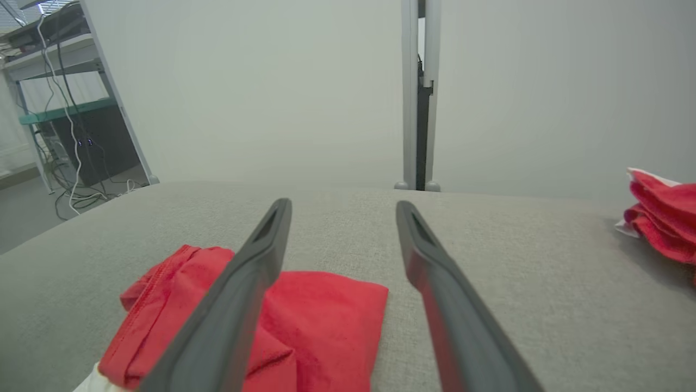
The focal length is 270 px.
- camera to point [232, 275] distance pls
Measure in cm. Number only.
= 7.2
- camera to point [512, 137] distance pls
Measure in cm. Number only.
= 61.9
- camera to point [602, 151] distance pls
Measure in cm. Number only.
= 56.9
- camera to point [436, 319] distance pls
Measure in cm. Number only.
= 6.9
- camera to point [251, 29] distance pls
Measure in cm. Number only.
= 69.2
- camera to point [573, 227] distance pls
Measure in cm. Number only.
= 30.5
